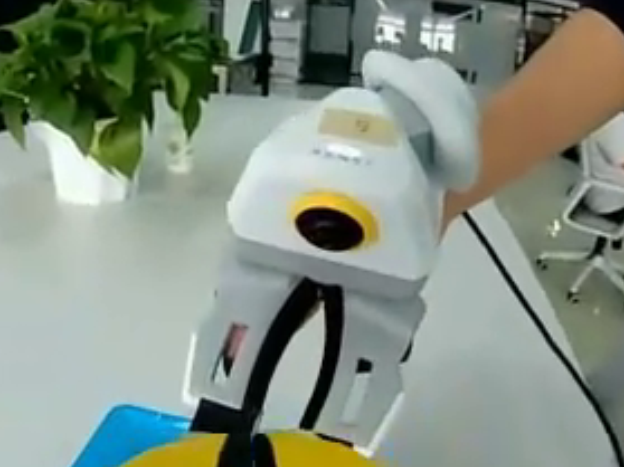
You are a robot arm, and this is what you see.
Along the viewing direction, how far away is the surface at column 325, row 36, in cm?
554.9cm
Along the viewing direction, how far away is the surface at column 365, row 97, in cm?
15.7cm
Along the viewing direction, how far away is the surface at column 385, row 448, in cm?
29.0cm
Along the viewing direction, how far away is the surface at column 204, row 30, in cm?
59.8cm
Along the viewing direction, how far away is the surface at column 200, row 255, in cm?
52.0cm
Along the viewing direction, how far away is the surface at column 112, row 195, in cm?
64.1cm
